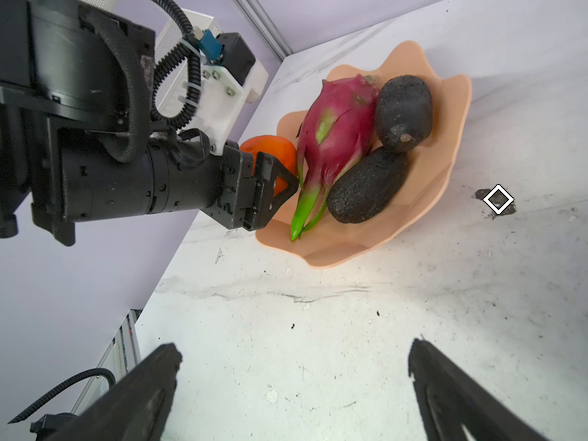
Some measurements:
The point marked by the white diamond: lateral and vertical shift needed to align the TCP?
Right: 175 mm, then up: 6 mm

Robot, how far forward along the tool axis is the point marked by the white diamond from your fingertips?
133 mm

